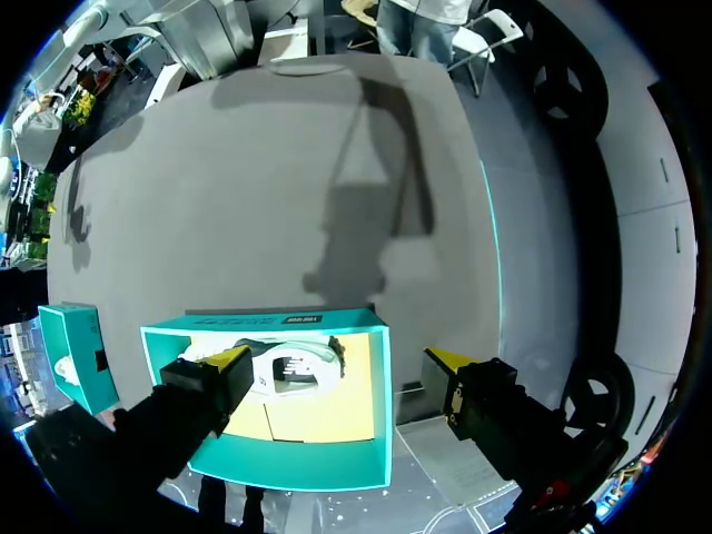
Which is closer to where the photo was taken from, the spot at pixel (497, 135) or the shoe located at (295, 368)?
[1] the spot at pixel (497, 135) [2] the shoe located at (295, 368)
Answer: 2
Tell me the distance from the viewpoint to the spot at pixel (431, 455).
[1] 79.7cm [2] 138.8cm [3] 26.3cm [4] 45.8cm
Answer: 3
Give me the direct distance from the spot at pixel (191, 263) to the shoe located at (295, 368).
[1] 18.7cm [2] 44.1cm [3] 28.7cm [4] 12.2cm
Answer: 3
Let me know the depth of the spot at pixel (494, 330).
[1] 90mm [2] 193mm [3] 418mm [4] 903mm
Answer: 3
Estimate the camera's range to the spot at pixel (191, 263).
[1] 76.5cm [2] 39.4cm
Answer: 2
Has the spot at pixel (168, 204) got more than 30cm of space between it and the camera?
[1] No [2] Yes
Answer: 2
